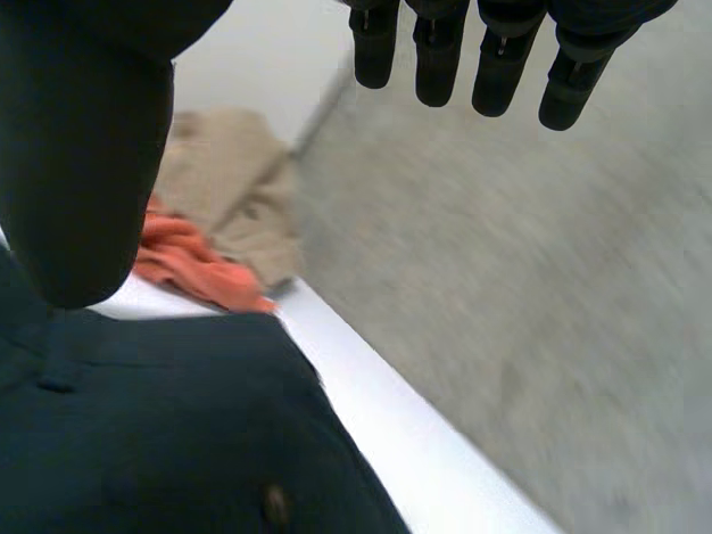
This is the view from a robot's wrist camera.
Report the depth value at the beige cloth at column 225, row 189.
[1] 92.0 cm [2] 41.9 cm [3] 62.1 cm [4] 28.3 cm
3
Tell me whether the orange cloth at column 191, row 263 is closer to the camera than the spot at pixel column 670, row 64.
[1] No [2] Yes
2
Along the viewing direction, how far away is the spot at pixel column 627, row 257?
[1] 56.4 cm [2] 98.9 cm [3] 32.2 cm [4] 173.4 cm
1
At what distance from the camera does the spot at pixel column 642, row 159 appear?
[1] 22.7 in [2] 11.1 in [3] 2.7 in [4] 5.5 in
1
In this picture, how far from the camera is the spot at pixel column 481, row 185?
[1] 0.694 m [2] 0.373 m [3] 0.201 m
1
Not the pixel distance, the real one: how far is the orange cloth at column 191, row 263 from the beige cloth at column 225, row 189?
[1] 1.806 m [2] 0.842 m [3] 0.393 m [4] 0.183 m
4
